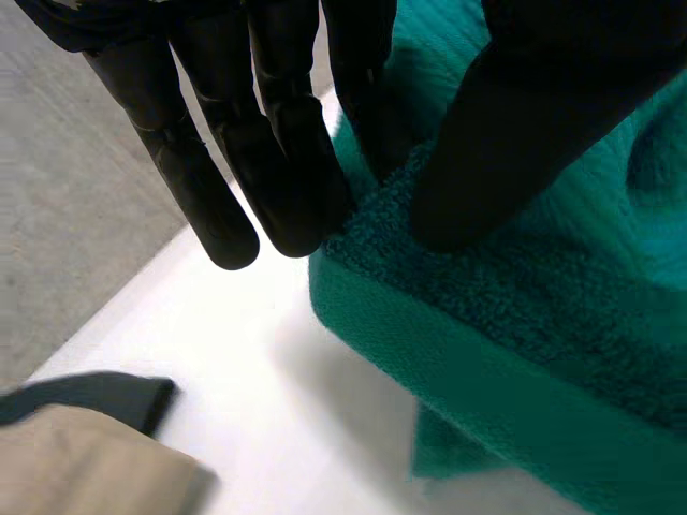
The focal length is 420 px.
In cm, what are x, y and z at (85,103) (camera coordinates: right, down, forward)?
(-33.8, -20.6, 54.5)

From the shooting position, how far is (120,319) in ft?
1.50

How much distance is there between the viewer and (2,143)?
50.5 cm

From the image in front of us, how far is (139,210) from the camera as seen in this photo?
59.3cm

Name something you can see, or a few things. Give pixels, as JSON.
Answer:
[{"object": "towel", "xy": [537, 334]}]

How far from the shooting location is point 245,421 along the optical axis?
192 mm

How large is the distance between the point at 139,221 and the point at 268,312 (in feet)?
1.40

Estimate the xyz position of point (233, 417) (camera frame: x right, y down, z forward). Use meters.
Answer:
(-0.052, 0.074, 0.198)

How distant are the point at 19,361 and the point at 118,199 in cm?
24.3

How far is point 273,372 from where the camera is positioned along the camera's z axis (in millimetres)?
209

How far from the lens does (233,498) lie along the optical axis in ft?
0.53

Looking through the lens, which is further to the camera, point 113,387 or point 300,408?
point 113,387

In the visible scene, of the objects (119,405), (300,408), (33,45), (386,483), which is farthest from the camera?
(33,45)

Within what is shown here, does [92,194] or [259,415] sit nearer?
[259,415]

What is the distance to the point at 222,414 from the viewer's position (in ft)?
0.67

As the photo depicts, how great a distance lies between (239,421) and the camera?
19.4cm

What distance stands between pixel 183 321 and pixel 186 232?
0.996ft

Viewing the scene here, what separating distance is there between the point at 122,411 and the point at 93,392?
0.127 ft
